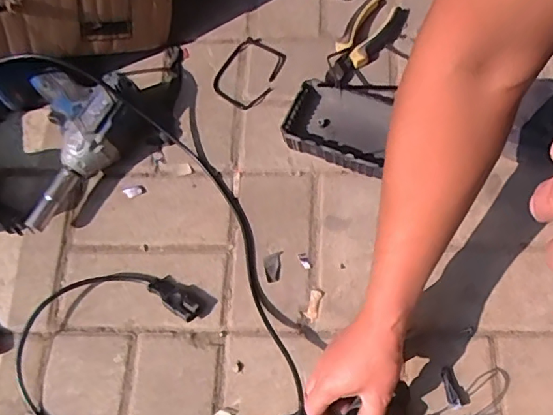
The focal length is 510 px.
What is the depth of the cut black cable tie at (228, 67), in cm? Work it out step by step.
Endpoints: (269, 44), (229, 105)
Physical size ~ 9.5 cm
Size in pixels = sqrt((269 - 229)**2 + (105 - 44)**2) = 73 px
Depth = focal length * physical size / size in pixels = 510 * 9.5 / 73 = 66.4 cm
